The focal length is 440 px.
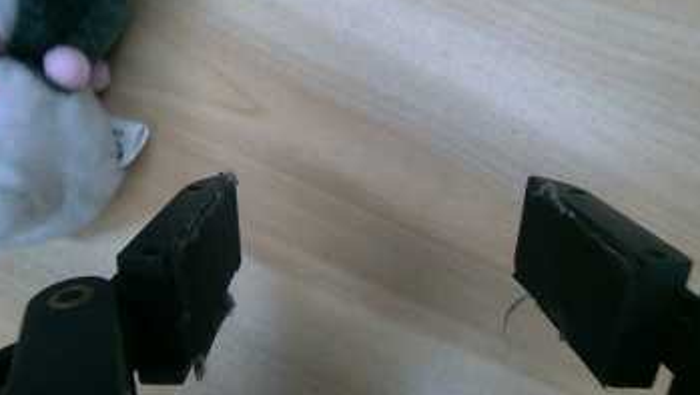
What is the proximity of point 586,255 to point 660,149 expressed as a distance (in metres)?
0.09

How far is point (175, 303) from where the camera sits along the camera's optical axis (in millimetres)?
69

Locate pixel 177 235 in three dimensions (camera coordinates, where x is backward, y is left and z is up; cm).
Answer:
(-7.2, 2.9, -0.6)

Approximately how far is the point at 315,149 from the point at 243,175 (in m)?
0.02

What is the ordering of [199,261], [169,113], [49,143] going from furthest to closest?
[169,113] → [49,143] → [199,261]

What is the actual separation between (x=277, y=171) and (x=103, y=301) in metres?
0.08

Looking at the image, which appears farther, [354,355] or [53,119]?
[354,355]

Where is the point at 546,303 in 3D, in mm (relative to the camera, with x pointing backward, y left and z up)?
(-91, -40, -22)

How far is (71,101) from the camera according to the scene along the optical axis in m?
0.11

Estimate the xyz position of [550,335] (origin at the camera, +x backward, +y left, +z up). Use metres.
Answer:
(-0.140, -0.064, -0.044)

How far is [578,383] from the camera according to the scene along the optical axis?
0.14m

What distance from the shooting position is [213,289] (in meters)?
0.08

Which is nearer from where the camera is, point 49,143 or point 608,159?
point 49,143

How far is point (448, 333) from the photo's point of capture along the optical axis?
0.14 metres

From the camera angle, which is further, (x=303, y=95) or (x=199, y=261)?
(x=303, y=95)

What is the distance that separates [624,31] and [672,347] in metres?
0.11

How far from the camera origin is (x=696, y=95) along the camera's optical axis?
0.14 m

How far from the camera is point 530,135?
0.455 ft

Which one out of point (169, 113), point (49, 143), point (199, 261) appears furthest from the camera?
point (169, 113)

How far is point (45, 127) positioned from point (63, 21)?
0.03m

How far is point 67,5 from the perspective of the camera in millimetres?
97

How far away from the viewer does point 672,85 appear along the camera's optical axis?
0.461 ft

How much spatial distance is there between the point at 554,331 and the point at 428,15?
108mm
